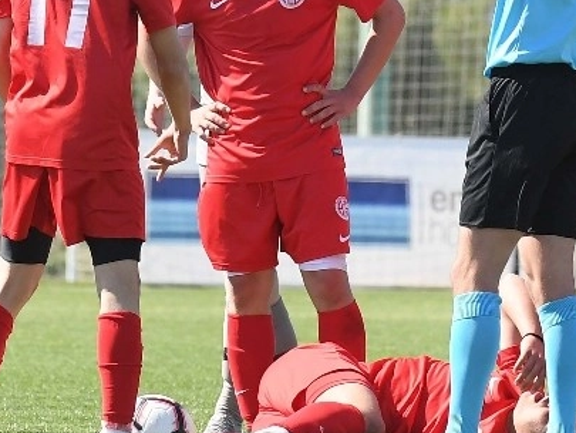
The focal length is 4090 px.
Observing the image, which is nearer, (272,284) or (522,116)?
(522,116)

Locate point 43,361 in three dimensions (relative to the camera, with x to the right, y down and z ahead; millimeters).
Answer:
(-1287, 760, 21548)

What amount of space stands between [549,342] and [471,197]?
2.03ft

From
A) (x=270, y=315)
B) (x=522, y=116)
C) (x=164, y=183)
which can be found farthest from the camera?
(x=164, y=183)

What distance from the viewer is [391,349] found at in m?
24.4

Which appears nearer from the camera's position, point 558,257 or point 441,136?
point 558,257

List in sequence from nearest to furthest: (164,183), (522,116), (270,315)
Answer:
(522,116) < (270,315) < (164,183)

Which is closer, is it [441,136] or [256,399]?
[256,399]

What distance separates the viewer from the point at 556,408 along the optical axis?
12.6 metres

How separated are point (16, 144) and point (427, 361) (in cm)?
191

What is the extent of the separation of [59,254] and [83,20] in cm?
3526

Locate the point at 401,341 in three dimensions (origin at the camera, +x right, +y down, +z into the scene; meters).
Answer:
(0.72, 0.78, 25.81)

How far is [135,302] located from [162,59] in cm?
73

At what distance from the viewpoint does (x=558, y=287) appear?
12.6 metres

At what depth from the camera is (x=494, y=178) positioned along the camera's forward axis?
12159 mm

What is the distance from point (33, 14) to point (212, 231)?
2238 millimetres

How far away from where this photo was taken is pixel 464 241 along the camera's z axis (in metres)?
12.4

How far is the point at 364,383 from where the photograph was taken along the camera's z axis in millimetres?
13166

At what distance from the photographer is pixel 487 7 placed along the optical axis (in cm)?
5319

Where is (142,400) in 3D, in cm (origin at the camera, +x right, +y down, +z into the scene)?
(-45, 58, 1280)

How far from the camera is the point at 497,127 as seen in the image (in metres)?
12.2

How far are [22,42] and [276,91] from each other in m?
2.05

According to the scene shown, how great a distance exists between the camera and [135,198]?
480 inches
